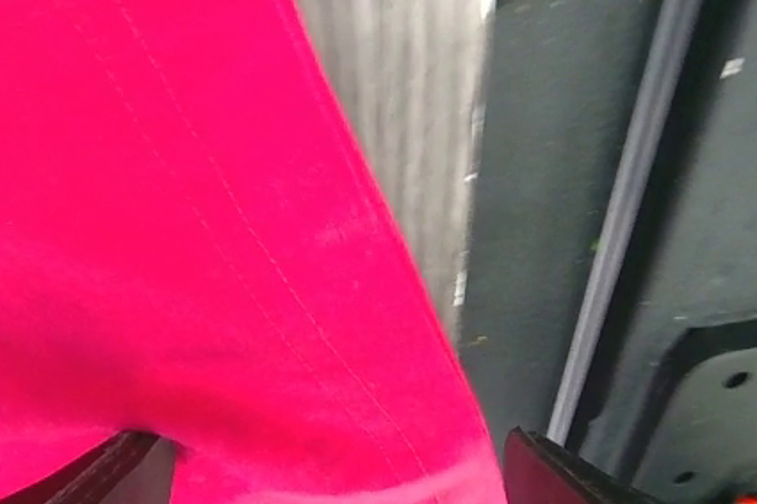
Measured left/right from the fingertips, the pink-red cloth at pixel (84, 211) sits 1.5 inches to the left.
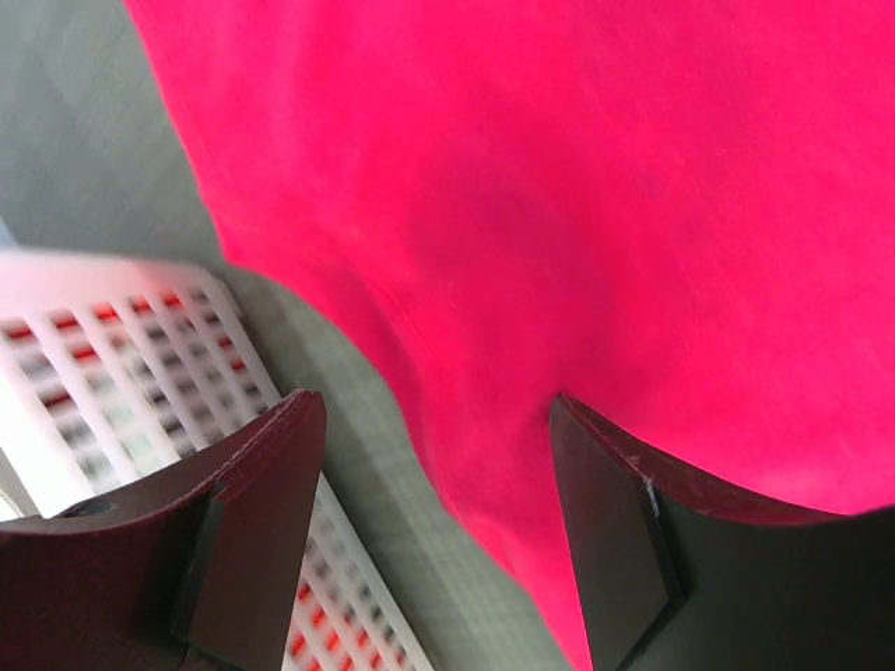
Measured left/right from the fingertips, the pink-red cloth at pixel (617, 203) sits 1.9 inches to the right.
